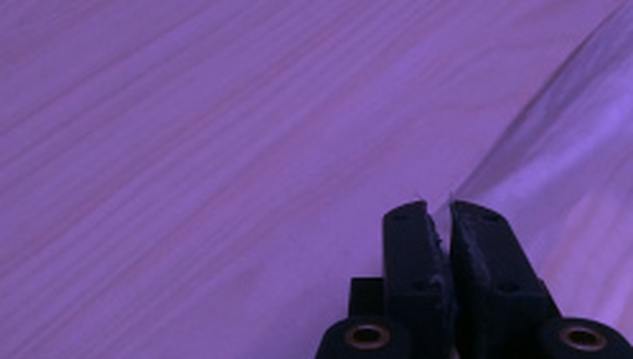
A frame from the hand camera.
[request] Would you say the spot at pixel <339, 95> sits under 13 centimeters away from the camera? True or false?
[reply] false
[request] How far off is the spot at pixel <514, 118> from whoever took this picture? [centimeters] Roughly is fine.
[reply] 20 centimeters.
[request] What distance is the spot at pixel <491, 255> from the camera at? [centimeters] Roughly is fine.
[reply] Looks like 8 centimeters.
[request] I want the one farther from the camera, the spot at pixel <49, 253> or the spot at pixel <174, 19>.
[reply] That would be the spot at pixel <174, 19>.
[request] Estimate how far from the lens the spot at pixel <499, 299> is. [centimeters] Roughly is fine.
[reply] It's about 7 centimeters away.
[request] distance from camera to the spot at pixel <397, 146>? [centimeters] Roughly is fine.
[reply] 20 centimeters, roughly.
